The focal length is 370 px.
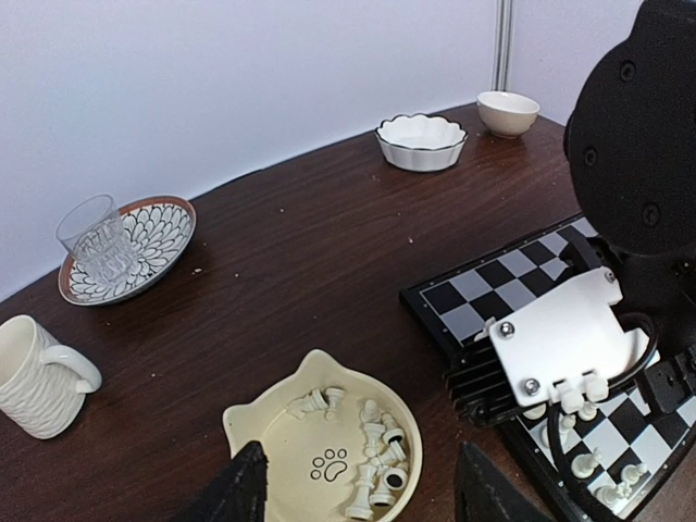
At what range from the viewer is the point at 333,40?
0.531m

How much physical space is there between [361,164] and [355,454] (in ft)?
1.411

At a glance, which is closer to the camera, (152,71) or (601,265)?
(601,265)

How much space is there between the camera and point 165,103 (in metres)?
0.447

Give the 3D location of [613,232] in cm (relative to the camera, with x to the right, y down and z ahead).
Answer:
(6.8, -1.1, 8.1)

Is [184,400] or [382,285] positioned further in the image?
[382,285]

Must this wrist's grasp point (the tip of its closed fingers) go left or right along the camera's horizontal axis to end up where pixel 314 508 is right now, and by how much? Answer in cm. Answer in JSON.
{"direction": "left", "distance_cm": 3.0}

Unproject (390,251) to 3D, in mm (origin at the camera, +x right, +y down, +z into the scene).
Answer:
(37, -22, 403)

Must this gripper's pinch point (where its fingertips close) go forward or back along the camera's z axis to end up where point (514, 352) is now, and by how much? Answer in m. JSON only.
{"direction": "forward", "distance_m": 0.039}

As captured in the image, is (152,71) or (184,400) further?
(152,71)

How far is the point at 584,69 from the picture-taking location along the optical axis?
59.1 centimetres

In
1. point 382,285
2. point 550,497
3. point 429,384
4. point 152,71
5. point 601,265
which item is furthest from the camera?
point 152,71

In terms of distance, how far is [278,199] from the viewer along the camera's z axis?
0.499 m

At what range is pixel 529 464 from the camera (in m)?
0.215

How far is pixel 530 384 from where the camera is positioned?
0.408 feet

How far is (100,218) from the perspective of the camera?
0.334m

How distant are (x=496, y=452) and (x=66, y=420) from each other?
38.3 centimetres

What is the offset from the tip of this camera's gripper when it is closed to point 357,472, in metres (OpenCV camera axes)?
(-0.002, 0.087, 0.136)

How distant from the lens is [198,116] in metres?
0.487

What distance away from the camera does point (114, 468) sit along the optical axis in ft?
0.779

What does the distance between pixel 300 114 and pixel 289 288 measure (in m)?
0.353

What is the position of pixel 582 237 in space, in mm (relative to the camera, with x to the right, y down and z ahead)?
(121, -18, 172)

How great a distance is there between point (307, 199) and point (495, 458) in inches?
15.39

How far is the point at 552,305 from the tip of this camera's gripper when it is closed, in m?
0.100

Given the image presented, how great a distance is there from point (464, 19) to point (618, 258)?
0.716 meters

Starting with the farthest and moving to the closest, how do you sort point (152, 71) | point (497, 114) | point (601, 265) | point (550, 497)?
1. point (497, 114)
2. point (152, 71)
3. point (550, 497)
4. point (601, 265)

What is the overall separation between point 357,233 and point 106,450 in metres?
0.356
